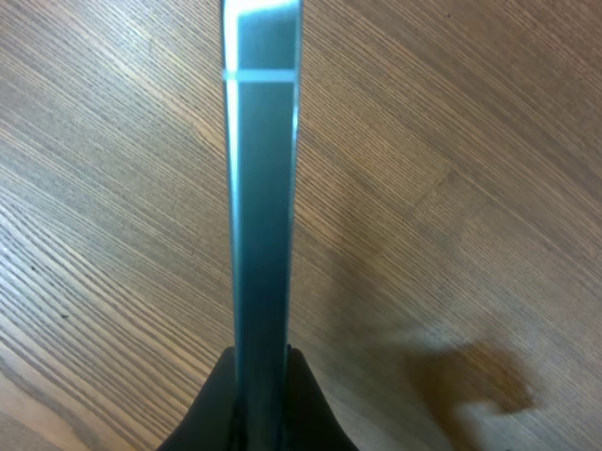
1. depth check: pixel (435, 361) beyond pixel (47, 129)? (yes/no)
Yes
